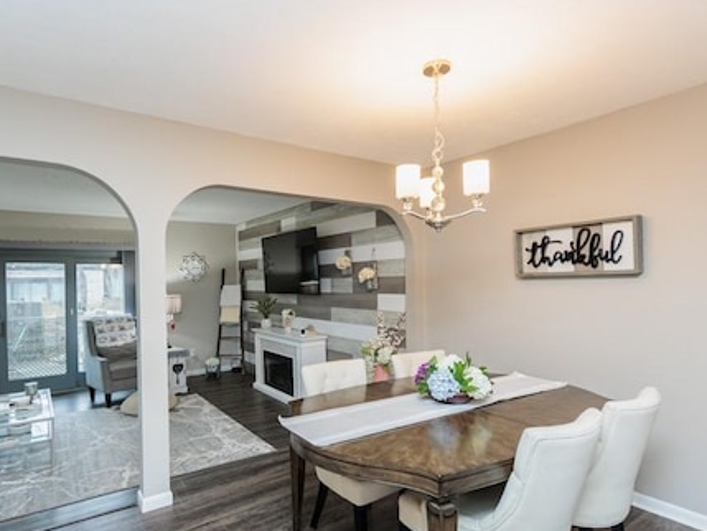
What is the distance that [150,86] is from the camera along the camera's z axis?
7.43 ft

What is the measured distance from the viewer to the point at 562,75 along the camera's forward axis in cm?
246

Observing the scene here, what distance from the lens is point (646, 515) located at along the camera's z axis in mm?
2727

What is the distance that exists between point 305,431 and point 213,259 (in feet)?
17.8

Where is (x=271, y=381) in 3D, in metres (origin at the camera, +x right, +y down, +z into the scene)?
(-1.13, 1.56, 5.29)

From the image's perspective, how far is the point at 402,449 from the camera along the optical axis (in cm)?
167

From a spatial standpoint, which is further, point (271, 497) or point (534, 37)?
point (271, 497)

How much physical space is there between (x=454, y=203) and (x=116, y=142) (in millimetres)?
2808

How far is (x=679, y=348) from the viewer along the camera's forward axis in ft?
8.91

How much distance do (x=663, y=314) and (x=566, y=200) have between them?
0.97 m

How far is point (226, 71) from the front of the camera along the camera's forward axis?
2165 mm

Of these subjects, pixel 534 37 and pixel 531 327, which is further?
pixel 531 327

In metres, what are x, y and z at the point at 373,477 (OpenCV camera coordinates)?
(0.07, 0.82, 1.55)

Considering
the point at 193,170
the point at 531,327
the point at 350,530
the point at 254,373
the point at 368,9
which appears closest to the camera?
the point at 368,9

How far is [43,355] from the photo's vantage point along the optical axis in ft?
16.8

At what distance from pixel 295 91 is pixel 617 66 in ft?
5.57

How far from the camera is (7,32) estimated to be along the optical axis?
171cm

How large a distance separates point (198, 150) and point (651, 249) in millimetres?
3017

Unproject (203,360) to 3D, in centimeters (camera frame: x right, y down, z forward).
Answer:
(-253, 159, 648)

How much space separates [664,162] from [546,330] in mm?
1288

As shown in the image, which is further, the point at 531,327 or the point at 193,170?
the point at 531,327

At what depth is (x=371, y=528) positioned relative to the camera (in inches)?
95.5

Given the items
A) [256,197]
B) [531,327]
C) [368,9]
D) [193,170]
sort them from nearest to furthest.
1. [368,9]
2. [193,170]
3. [531,327]
4. [256,197]
